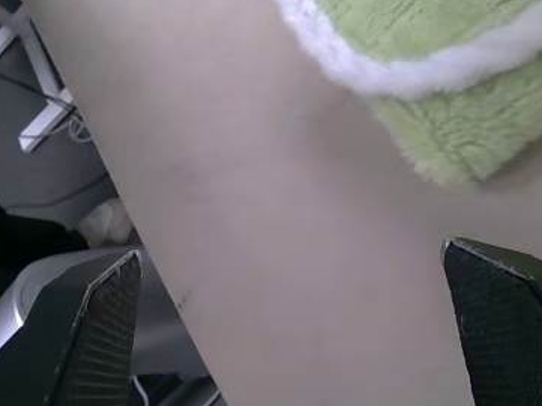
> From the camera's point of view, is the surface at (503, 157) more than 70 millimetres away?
yes
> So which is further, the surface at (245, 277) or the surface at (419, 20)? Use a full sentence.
Out of the surface at (245, 277) and the surface at (419, 20), the one further from the camera is the surface at (245, 277).
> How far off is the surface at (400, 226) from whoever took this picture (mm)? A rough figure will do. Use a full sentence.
Looking through the camera, the surface at (400, 226) is about 146 millimetres away.
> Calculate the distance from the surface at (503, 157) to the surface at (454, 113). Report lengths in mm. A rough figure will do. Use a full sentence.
The real-world distance between the surface at (503, 157) and the surface at (454, 113) is approximately 15 millimetres.
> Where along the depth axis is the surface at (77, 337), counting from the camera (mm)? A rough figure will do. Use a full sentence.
Seen from the camera, the surface at (77, 337) lies at a depth of 69 millimetres.
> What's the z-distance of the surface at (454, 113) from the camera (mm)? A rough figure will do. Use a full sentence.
Looking through the camera, the surface at (454, 113) is about 137 millimetres away.
